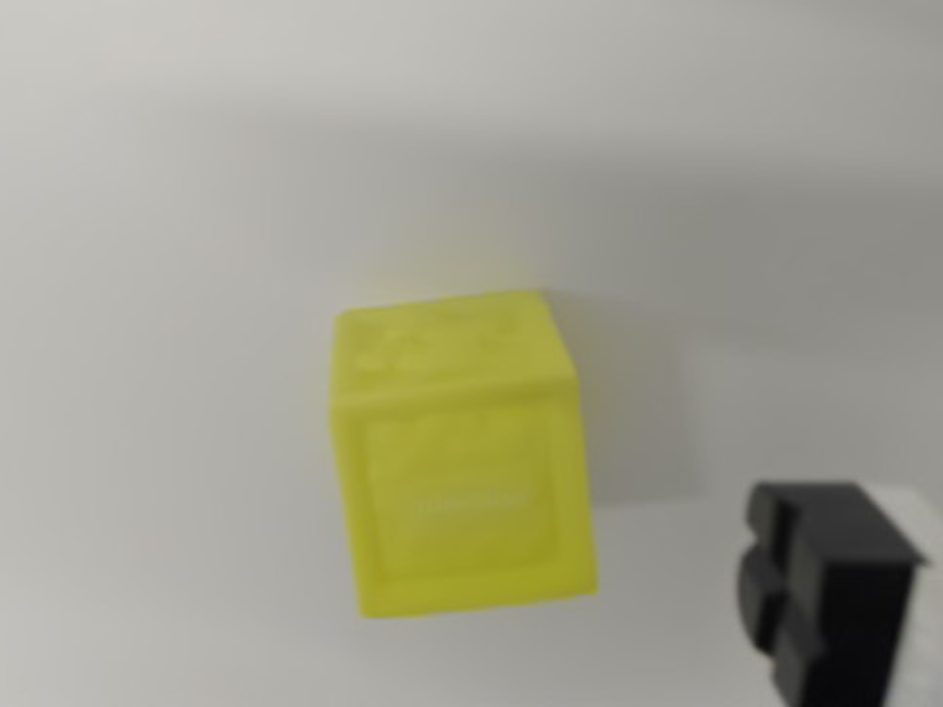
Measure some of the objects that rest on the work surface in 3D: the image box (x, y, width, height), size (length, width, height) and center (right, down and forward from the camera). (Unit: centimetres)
- yellow cube: [331, 292, 265, 323]; [5.7, 5.3, 5.3]; [-0.4, 2.0, 24.4] cm

